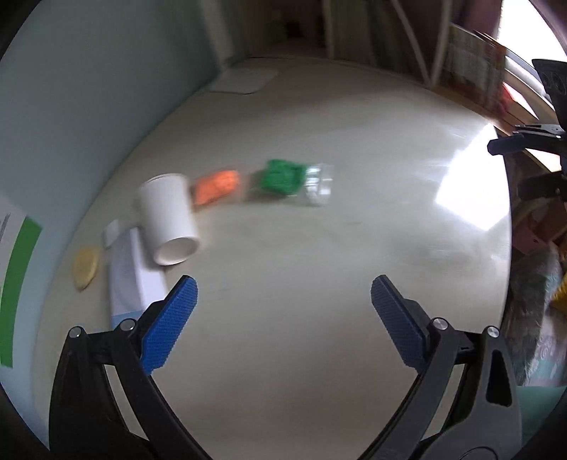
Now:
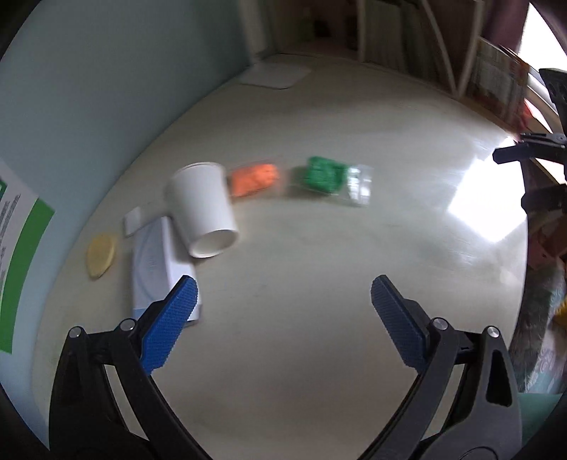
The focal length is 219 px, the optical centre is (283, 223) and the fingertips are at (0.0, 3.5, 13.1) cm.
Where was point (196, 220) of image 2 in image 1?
[158, 230]
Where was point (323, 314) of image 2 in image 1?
[284, 316]
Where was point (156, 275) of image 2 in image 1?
[130, 284]
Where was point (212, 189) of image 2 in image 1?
[174, 200]
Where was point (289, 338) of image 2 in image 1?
[252, 340]
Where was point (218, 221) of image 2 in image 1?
[179, 229]
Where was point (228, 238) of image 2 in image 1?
[190, 245]
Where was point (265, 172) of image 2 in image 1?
[226, 178]
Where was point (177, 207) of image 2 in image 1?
[143, 219]
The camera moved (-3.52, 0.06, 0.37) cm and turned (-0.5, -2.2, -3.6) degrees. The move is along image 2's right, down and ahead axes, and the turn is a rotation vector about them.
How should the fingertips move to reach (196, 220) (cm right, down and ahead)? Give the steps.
In image 1: (158, 230)
Lens distortion: too large to triangulate
Depth ≈ 19.6 cm
Right of the camera ≈ -8.3 cm
Down from the camera ≈ -0.3 cm
Offset = (right, down, depth) − fingertips = (-8.3, -0.3, 19.6) − (0.0, 3.5, 13.1) = (-8.3, -3.8, 6.5) cm
Between the fingers? no
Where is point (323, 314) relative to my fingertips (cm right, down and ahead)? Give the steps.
In image 1: (284, 316)
Lens distortion: too large to triangulate
Depth ≈ 18.6 cm
Right of the camera ≈ 3.6 cm
Down from the camera ≈ 8.4 cm
Offset = (right, down, depth) − fingertips = (3.6, 8.4, 18.6) − (0.0, 3.5, 13.1) = (3.6, 4.9, 5.5) cm
Between the fingers? no
